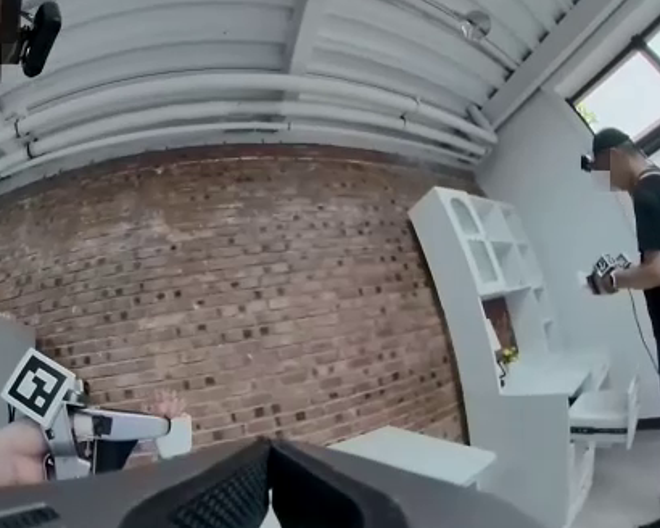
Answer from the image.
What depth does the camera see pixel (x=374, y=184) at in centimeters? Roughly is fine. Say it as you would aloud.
one hundred seventy-two centimetres
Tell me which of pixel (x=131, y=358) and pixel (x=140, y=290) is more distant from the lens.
pixel (x=140, y=290)
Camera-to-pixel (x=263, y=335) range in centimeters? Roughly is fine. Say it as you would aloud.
one hundred one centimetres
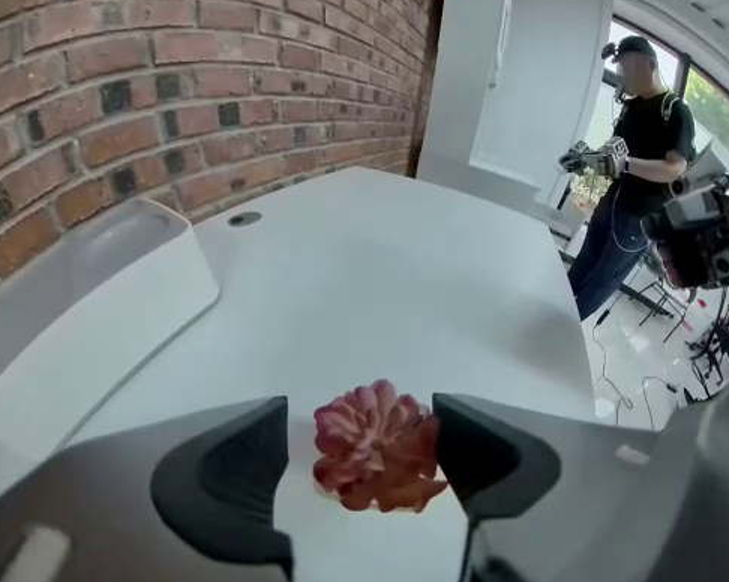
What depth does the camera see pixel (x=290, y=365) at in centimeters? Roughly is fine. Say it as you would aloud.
seventeen centimetres
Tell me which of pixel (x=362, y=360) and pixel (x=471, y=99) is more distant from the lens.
pixel (x=471, y=99)
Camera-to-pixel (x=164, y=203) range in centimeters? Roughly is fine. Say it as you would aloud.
twenty-seven centimetres
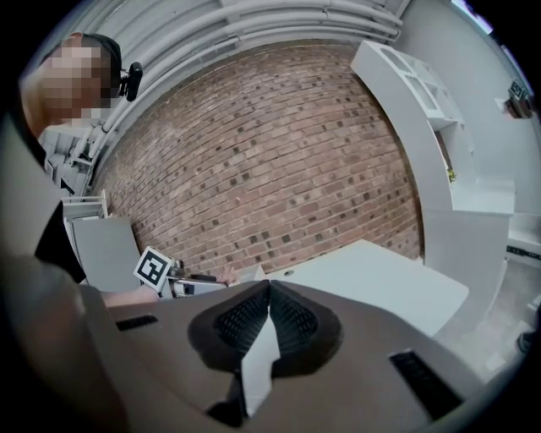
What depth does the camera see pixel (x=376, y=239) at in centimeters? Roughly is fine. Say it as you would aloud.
sixty-seven centimetres
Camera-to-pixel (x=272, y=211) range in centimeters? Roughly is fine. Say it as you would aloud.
seventy centimetres
